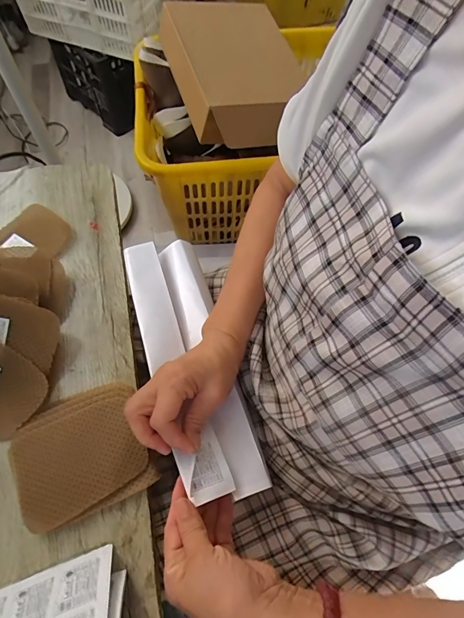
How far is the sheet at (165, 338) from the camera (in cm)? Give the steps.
Edges: (150, 242), (235, 501)
Real span ≈ 31.7 cm
Apparent span = √((235 - 150)² + (501 - 242)²) = 273 px
Focal length ≈ 360 px
Distance = focal length · real span / apparent span = 360 · 31.7 / 273 = 41.8 cm
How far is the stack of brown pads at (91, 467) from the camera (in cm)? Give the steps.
Edges: (19, 502), (146, 448)
Real span ≈ 14.1 cm
Apparent span = √((146 - 19)² + (502 - 448)²) = 138 px
Distance = focal length · real span / apparent span = 360 · 14.1 / 138 = 36.8 cm
